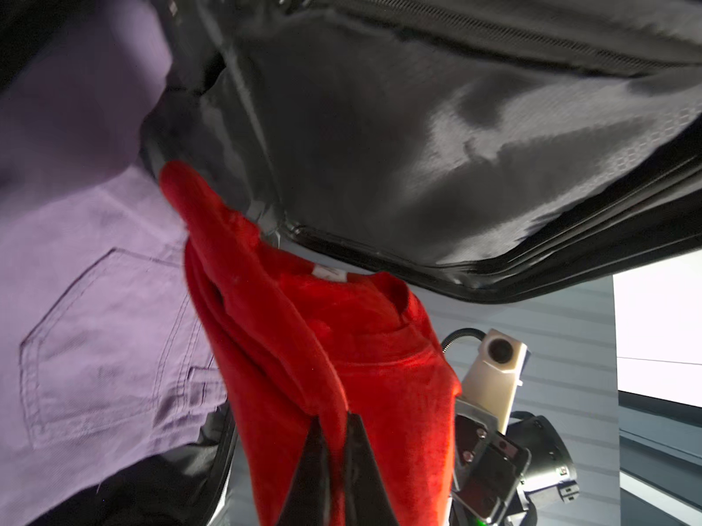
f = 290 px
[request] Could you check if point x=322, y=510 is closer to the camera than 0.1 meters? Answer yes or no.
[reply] Yes.
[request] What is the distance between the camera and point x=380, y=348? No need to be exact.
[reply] Approximately 22 centimeters.
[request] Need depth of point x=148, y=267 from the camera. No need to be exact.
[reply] Approximately 23 centimeters.
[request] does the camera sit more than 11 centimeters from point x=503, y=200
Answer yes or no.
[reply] Yes.
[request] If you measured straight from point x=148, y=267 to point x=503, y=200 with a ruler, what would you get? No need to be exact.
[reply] Approximately 29 centimeters.
